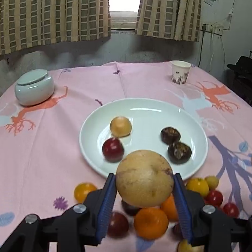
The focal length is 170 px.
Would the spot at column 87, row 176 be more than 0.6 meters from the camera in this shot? Nope
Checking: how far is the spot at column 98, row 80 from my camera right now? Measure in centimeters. About 58.9 centimeters.
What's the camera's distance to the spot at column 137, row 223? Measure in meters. The camera is 0.190 meters from the spot at column 137, row 223.
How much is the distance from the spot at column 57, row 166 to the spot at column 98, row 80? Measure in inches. approx 15.0 inches
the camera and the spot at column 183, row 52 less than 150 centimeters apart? Yep
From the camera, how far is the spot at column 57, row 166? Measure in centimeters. Close to 29.5 centimeters.
